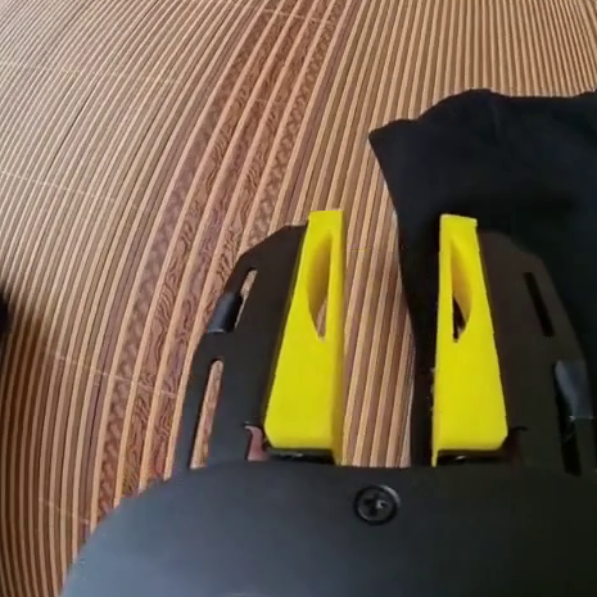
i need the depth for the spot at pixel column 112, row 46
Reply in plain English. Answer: Approximately 223 mm.
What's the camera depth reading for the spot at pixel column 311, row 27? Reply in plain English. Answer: Depth: 226 mm.
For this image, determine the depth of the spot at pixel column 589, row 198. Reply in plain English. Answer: That's 184 mm.
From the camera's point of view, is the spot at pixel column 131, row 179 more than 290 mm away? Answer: no
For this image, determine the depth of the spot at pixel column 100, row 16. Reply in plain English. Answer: 229 mm.
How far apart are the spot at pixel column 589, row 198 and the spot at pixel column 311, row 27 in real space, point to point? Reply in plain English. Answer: 245 mm or so.
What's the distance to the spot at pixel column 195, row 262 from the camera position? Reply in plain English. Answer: That's 201 mm.
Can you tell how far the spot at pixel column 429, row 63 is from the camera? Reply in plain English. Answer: It's about 222 mm away.
